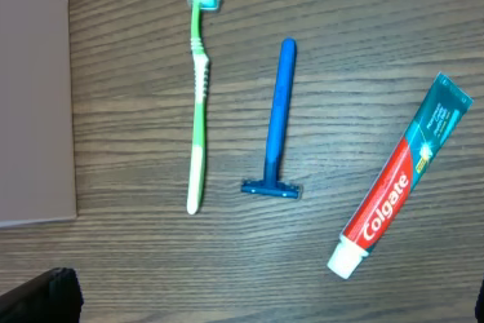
breadth of the slanted toothpaste tube at (x=447, y=102): 23 mm
Euclidean distance the blue razor at (x=269, y=186) to the slanted toothpaste tube at (x=447, y=102): 131 mm
the slanted toothpaste tube at (x=447, y=102) span: 144 mm
